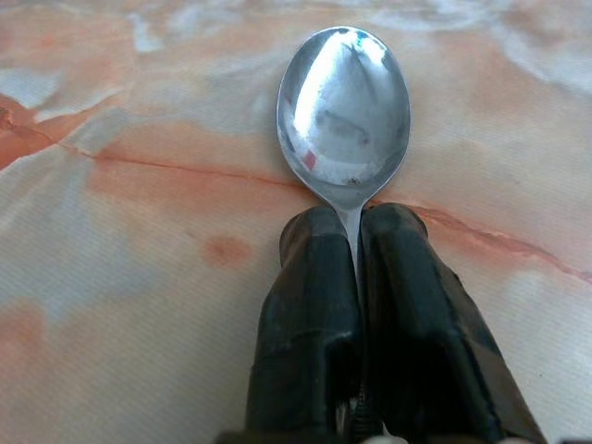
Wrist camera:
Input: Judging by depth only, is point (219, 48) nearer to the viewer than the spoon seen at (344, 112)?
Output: No
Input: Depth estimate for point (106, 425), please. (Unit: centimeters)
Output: Depth: 8 centimeters.
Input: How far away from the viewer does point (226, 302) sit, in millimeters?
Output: About 94 millimeters.
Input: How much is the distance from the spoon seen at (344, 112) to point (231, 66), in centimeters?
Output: Roughly 5 centimeters in a straight line.
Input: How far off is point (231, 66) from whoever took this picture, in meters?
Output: 0.14 meters from the camera.
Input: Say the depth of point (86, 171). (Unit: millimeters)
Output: Around 119 millimeters.
